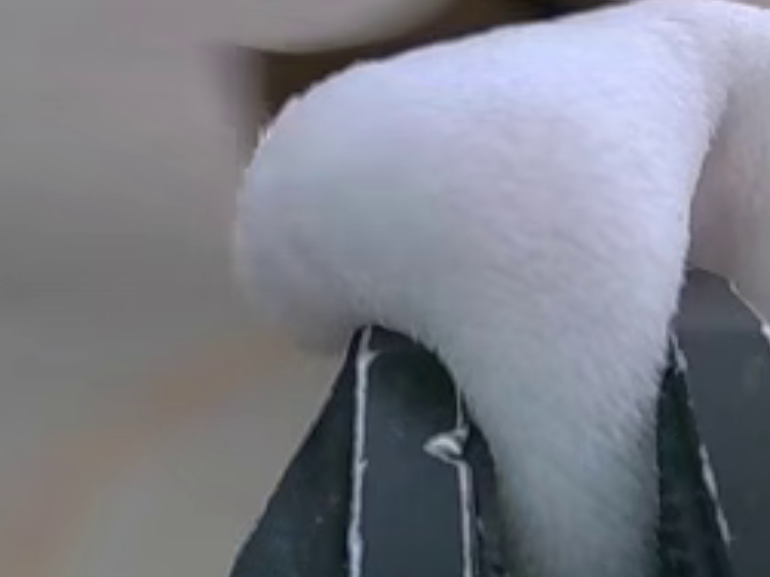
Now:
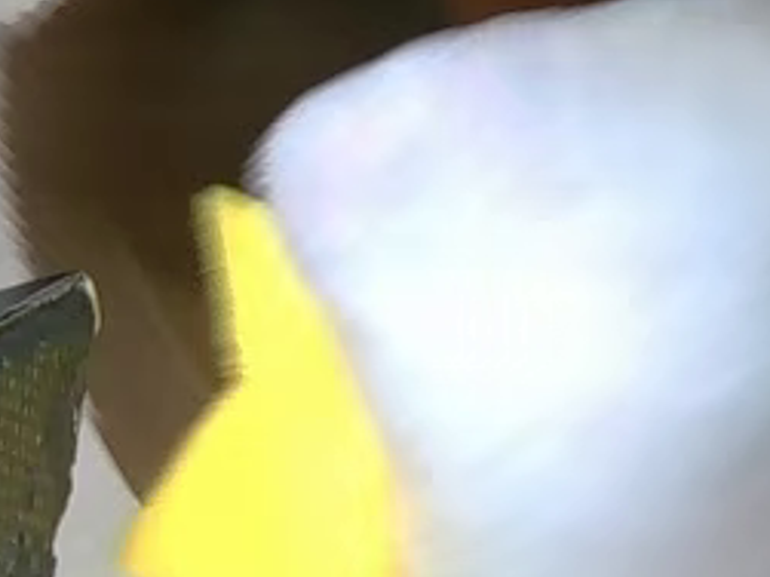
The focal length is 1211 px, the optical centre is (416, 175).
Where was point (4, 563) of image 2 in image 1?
on the gripper
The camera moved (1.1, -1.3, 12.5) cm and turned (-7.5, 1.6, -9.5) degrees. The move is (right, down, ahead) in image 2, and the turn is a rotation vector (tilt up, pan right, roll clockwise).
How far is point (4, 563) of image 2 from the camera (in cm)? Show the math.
In image 1: it moves with the camera, so can't triangulate
Depth ≈ 8.1 cm
